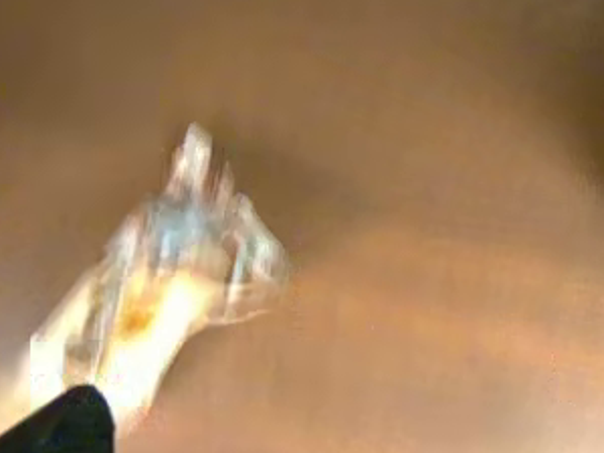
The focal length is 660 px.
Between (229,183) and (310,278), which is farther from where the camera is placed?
(310,278)

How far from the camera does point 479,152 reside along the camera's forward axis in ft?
1.566

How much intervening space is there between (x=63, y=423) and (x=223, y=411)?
39.3 cm

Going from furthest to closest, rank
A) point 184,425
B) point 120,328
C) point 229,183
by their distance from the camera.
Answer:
point 184,425 > point 229,183 > point 120,328

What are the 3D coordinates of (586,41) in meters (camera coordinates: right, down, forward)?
(0.224, -0.146, 0.483)

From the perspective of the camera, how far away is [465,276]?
47.1 centimetres

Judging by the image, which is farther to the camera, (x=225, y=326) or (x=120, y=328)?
(x=225, y=326)

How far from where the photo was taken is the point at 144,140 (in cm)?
47.8

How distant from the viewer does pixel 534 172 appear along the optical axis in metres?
0.476

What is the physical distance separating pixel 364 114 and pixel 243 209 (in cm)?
12.5

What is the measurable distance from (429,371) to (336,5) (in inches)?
10.90

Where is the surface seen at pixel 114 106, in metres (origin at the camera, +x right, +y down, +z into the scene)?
(-0.127, -0.084, 0.479)

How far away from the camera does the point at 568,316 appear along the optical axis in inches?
18.48

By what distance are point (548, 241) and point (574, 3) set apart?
0.193 metres

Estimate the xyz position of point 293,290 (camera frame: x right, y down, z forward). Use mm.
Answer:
(-4, 44, 471)

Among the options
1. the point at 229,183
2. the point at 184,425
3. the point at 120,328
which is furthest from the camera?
the point at 184,425

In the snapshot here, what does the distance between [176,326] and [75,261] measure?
0.306ft

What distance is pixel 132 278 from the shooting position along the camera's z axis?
1.350 ft

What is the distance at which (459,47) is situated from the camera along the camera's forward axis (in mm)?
482

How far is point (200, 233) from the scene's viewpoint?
414mm

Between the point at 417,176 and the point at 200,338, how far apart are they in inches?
7.40

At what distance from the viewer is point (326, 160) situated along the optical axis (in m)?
0.477
